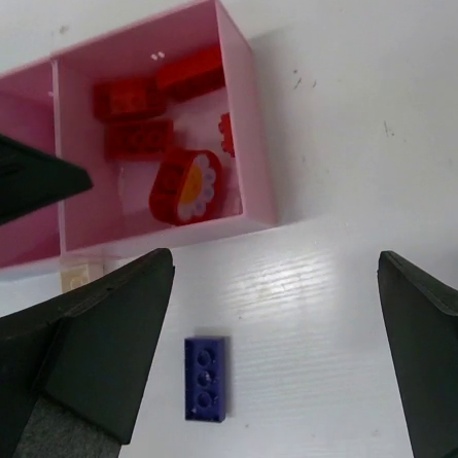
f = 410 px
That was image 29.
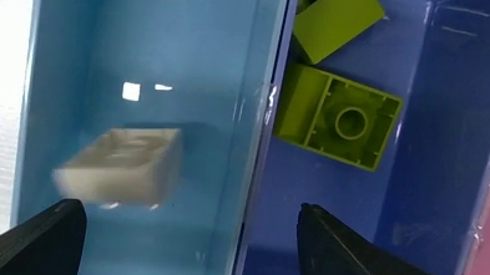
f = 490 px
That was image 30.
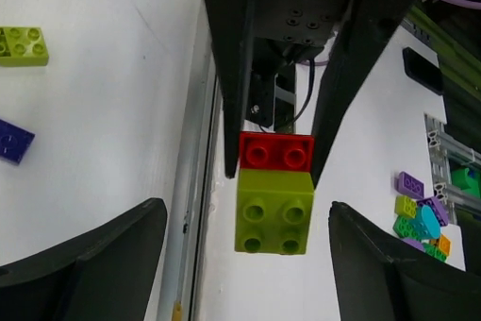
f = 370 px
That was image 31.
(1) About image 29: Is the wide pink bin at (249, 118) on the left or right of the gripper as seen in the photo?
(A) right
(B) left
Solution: (B)
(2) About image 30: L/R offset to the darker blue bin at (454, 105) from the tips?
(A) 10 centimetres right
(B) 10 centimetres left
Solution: (A)
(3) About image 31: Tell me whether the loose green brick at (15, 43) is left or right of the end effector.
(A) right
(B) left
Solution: (B)
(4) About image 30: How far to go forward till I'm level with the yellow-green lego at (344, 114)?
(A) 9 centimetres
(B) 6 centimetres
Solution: (B)
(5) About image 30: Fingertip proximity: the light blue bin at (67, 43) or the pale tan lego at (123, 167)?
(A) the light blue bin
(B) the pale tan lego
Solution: (B)
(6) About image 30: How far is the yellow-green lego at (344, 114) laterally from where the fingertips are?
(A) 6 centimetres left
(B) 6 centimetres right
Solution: (B)
